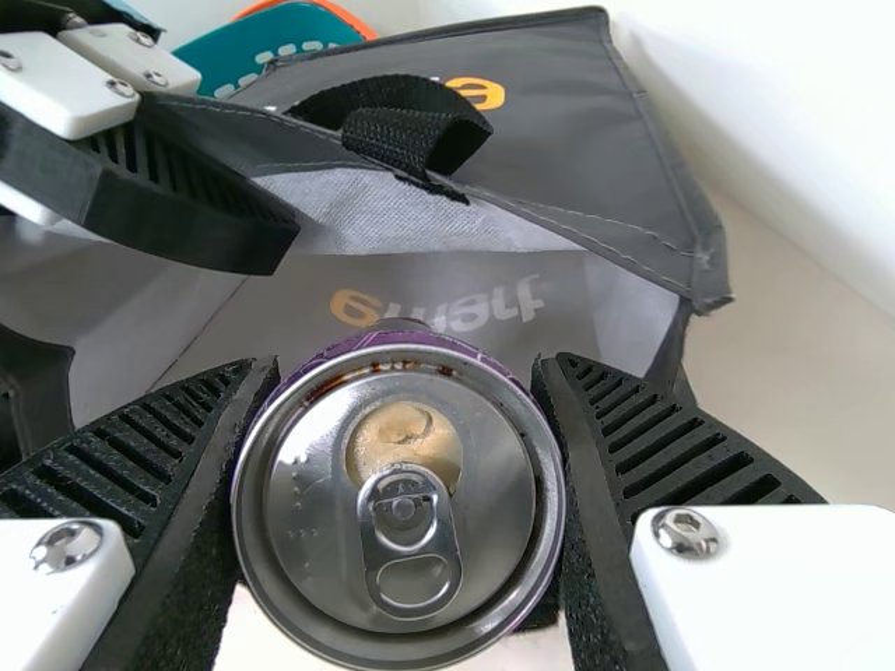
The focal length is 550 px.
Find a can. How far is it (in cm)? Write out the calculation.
Position in the image: (399, 499)
Opposite edges: (245, 578), (548, 426)
Size in pixels = sqrt((548 - 245)^2 + (578 - 426)^2) = 339 px
Real size ≈ 5.5 cm
Distance from the camera = focal length * real size / size in pixels = 550 * 5.5 / 339 = 8.9 cm
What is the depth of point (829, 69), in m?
0.314
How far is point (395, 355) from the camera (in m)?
0.091
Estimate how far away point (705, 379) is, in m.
0.381
